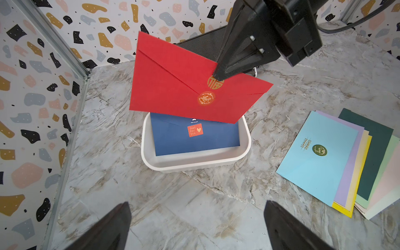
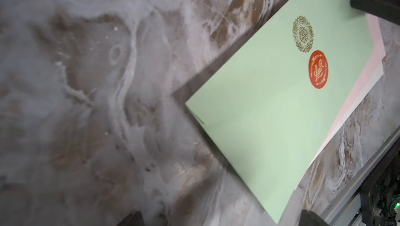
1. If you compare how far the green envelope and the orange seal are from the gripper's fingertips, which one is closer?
The green envelope.
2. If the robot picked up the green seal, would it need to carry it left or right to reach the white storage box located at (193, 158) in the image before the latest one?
Left.
